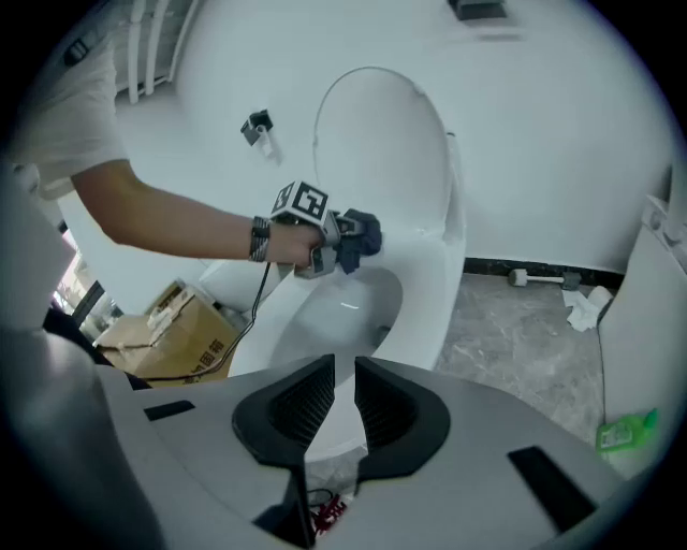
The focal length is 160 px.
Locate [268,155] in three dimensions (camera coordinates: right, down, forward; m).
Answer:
(-0.436, -0.697, 0.756)

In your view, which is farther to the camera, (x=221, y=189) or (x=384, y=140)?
(x=221, y=189)

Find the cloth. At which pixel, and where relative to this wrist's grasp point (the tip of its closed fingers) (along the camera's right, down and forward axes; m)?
(361, 234), offset (0.042, -0.142, 0.234)

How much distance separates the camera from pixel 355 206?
41.8 cm

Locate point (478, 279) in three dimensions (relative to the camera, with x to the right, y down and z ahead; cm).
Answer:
(61.6, 1.6, 62.7)

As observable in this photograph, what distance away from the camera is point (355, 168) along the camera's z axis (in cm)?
36.0

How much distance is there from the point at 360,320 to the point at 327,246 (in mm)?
279

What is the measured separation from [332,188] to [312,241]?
0.254 m

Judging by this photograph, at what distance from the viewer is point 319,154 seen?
0.389 m

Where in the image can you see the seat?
[429, 313]

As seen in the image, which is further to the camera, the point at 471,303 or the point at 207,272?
the point at 207,272

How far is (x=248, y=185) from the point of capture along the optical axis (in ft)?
3.593

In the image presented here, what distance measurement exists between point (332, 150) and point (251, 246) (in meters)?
0.341

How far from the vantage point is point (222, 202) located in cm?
131.8

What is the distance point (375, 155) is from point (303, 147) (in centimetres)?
60.4

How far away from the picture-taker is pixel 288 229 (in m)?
0.237

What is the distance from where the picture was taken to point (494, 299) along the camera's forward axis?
1.731 feet

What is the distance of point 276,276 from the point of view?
1307 mm

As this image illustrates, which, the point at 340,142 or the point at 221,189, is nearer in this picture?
the point at 340,142
